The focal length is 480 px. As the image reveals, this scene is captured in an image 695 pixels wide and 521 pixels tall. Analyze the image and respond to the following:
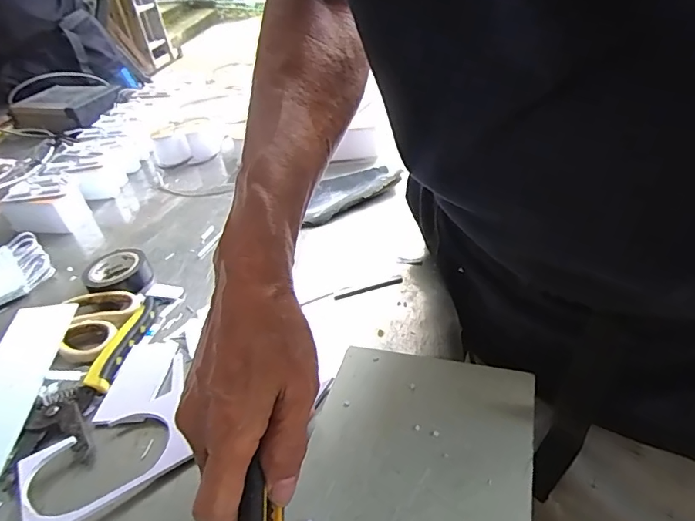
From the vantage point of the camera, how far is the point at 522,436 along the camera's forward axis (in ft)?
0.98

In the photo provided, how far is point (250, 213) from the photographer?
28.9 centimetres

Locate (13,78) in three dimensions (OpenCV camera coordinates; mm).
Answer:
(-691, -378, 1022)

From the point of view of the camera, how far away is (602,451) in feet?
1.13

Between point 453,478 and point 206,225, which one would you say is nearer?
point 453,478

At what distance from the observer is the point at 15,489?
323mm

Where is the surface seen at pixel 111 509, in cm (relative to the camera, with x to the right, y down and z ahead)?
(-14.5, 15.3, 30.2)

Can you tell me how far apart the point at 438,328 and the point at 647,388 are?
0.488ft

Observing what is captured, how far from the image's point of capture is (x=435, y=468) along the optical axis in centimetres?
29.1

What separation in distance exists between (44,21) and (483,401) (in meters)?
1.18

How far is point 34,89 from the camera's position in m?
0.91

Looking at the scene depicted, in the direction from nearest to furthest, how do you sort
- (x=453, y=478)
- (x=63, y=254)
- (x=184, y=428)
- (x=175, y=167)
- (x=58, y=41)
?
(x=184, y=428)
(x=453, y=478)
(x=63, y=254)
(x=175, y=167)
(x=58, y=41)

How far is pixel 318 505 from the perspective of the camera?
0.28m

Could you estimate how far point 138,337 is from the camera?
1.373 ft

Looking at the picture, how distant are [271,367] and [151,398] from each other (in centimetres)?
16.1

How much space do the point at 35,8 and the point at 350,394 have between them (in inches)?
44.16

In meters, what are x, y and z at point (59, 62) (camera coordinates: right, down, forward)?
(-0.609, -0.418, 1.041)

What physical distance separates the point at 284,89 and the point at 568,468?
339mm

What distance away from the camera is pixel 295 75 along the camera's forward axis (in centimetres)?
31.9

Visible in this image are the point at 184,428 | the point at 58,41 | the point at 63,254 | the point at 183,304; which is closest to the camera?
the point at 184,428

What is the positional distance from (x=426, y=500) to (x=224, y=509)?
11.4cm

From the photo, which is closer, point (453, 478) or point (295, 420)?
point (295, 420)

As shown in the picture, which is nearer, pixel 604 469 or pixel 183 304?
pixel 604 469
